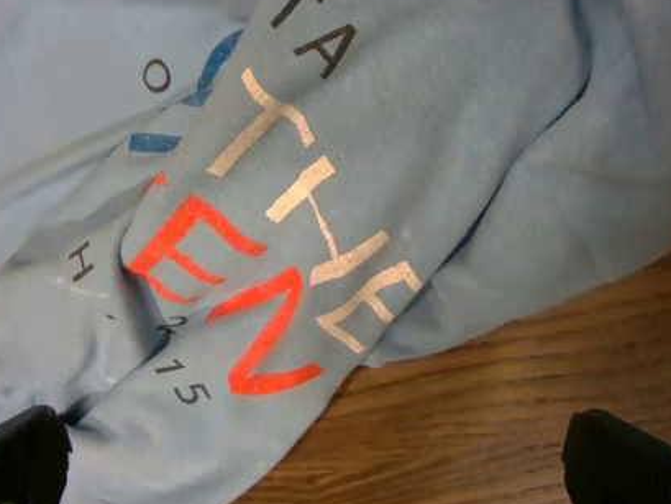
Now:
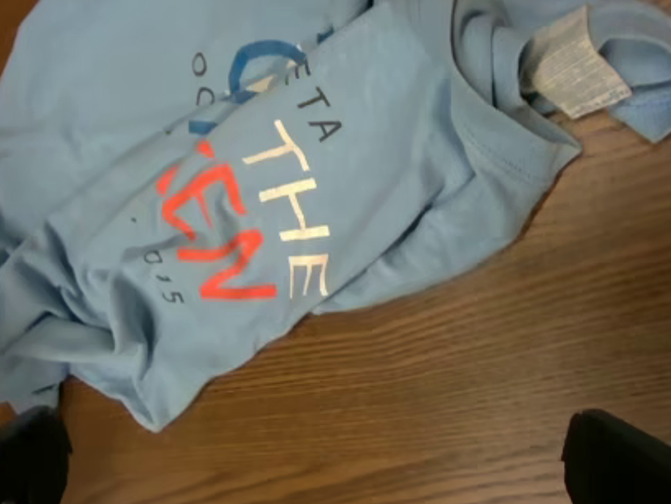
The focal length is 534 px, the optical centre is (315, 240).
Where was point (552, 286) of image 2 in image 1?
hidden
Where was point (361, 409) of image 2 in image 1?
out of view
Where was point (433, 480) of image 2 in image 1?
out of view
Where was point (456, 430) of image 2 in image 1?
out of view
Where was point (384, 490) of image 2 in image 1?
out of view
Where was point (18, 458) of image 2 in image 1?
on the gripper
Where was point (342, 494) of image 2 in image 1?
out of view
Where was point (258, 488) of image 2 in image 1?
out of view
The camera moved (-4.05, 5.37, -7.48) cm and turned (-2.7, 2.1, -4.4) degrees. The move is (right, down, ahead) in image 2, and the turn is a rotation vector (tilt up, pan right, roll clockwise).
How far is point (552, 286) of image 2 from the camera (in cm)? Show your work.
In image 1: hidden, so can't triangulate
Depth by eye ≈ 24.2 cm
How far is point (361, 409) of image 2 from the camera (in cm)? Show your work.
In image 1: out of view, so can't triangulate
Depth by eye ≈ 29.6 cm
